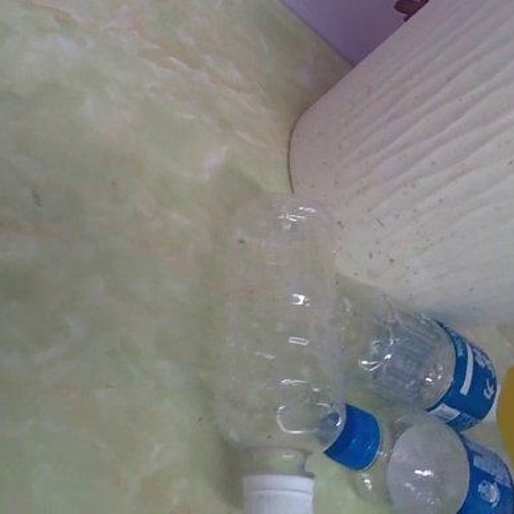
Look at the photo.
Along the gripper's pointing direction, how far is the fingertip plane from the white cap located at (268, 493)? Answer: 2.3 in
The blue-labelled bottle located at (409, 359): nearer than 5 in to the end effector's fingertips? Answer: No
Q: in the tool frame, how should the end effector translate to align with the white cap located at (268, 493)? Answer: 0.5 in right and 5.5 in down
